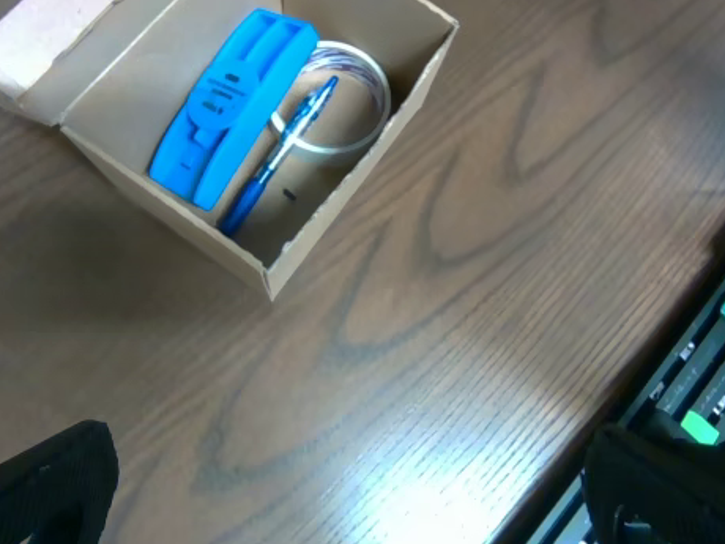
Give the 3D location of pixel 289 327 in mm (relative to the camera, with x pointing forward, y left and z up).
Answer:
(353, 51, -38)

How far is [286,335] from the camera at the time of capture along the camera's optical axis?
352 millimetres

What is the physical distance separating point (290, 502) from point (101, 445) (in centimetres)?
26.7

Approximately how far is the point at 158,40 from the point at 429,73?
0.521 ft

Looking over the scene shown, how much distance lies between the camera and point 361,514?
33.3cm

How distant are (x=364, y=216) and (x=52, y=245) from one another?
0.220 m

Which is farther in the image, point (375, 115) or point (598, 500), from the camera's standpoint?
point (375, 115)

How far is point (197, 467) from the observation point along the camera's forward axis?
32.7 centimetres

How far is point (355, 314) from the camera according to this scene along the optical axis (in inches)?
14.19

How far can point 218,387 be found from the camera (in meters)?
0.339

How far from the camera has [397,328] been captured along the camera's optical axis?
36.1cm

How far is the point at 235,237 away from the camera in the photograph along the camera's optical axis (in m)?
0.360

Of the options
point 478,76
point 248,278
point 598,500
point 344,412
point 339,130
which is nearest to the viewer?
point 598,500

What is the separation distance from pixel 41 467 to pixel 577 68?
0.462m

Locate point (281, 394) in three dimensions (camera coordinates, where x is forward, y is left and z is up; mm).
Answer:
(343, 55, -83)

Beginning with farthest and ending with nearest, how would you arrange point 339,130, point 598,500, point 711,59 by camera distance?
1. point 711,59
2. point 339,130
3. point 598,500

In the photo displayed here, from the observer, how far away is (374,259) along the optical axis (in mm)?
370

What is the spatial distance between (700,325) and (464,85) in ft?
0.813

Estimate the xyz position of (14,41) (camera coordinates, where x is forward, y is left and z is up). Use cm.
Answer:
(34.6, 24.4, 16.1)

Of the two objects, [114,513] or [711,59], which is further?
[711,59]

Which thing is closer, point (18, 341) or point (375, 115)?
point (18, 341)

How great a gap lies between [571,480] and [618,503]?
290 mm

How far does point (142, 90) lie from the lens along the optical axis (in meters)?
0.306
